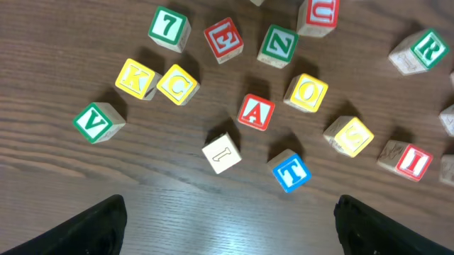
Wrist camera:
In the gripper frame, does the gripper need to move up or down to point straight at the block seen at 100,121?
down

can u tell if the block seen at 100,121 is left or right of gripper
left

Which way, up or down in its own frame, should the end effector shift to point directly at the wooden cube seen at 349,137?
down

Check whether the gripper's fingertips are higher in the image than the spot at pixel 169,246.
yes

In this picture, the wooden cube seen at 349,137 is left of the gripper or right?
right

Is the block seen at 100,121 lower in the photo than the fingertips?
no

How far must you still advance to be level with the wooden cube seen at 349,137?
5.1 in

